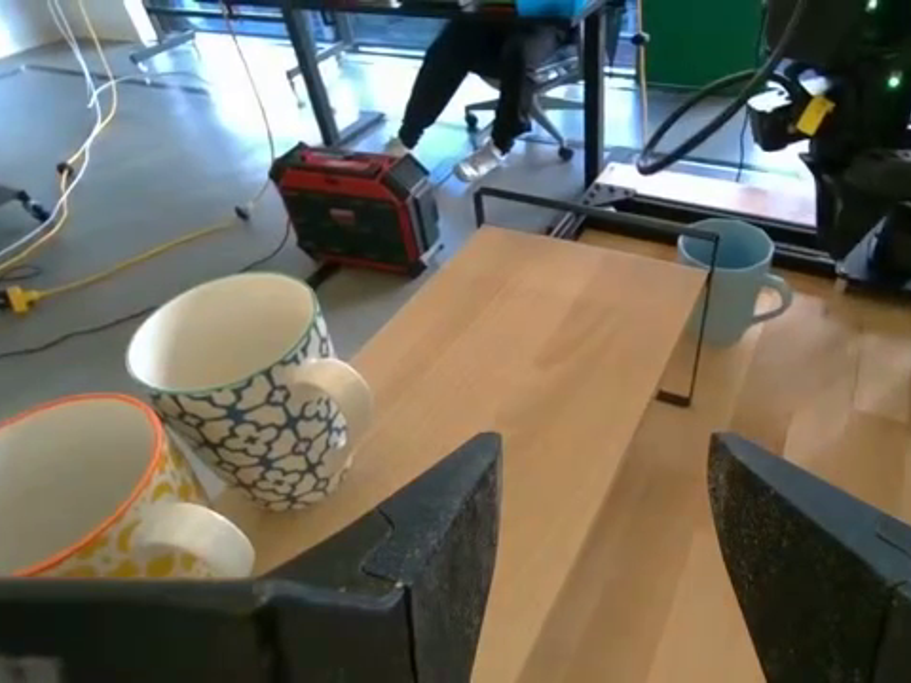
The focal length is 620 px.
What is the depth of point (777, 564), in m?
0.080
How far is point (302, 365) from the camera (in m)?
0.271
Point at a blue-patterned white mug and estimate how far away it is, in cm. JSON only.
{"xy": [264, 401], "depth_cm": 26.6}
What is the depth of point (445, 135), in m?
2.995
